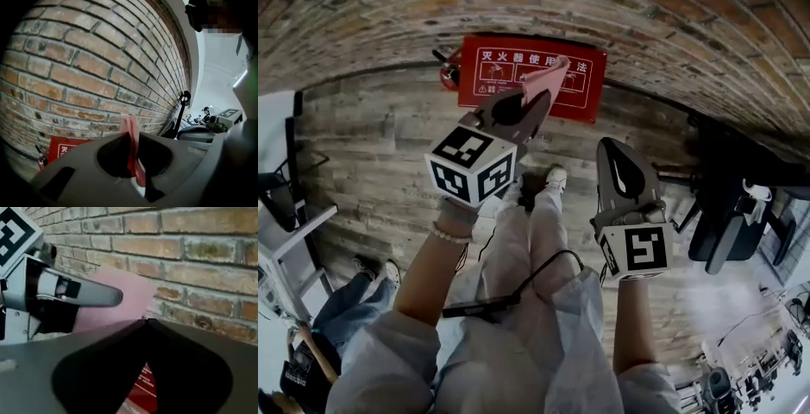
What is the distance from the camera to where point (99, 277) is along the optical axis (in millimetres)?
208

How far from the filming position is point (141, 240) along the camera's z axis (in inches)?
13.69

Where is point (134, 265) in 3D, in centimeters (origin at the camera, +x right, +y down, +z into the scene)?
(1.4, -12.5, 41.4)

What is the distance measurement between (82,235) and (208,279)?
49.4 centimetres

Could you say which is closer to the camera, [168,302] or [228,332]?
[228,332]

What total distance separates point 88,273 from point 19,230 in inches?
20.30

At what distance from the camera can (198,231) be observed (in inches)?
9.45

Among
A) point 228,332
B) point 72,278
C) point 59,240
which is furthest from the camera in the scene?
point 59,240

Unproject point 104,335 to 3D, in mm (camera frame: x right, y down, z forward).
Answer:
(-14, 14, 89)

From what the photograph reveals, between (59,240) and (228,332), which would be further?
(59,240)

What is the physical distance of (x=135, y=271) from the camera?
0.42m

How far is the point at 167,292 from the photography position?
0.38 meters

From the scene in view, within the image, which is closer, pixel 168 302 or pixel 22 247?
pixel 22 247

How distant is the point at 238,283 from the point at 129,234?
299 millimetres

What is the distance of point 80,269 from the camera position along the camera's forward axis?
672mm

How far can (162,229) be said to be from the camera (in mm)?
293

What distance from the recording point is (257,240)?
0.585ft

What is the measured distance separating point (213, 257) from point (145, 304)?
0.552ft

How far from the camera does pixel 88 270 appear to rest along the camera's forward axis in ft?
2.04

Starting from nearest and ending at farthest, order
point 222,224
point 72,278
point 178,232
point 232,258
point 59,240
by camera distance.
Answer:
point 72,278
point 222,224
point 232,258
point 178,232
point 59,240

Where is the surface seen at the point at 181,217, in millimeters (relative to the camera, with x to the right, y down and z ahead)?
(106, -182, 246)

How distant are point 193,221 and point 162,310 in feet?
0.85

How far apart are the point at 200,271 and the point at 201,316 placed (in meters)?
0.12
